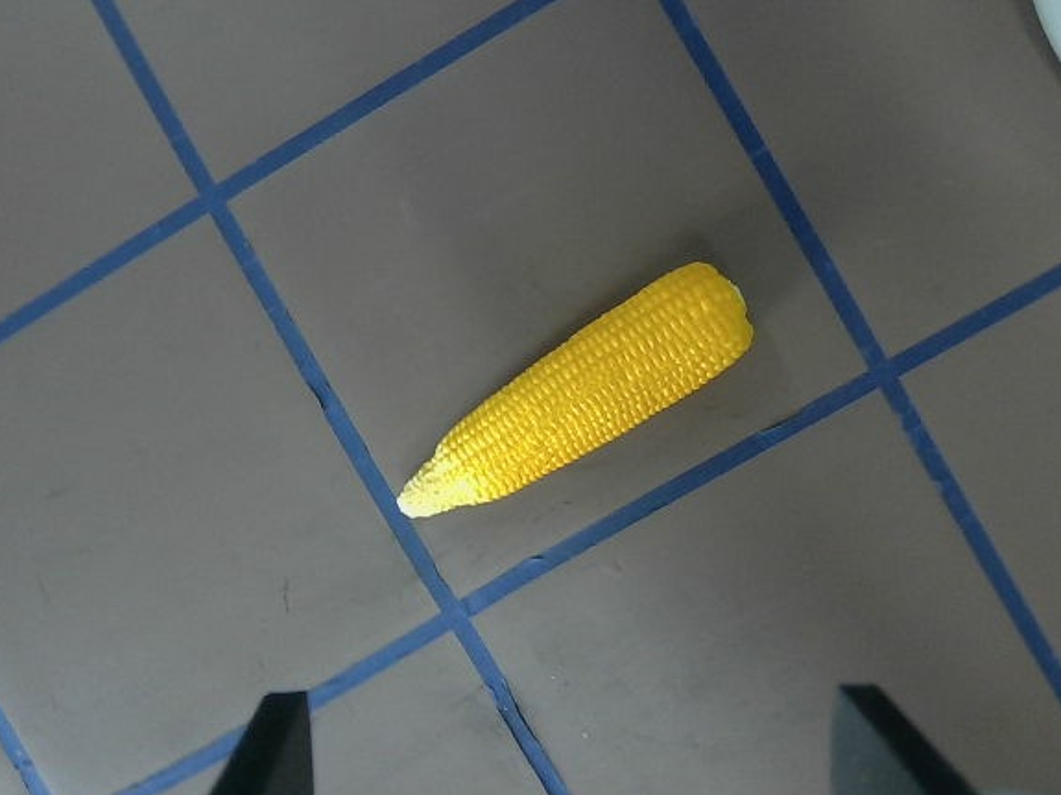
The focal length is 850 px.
**Question:** camera to the corn at pixel <679, 332> distance pls
Roughly is fine.
**Answer:** approximately 37 cm

**Question:** The corn at pixel <679, 332> width? Roughly is fine.
**Answer:** approximately 5 cm

**Question:** Can u tell how long the corn at pixel <679, 332> is
Roughly is fine.
**Answer:** approximately 18 cm

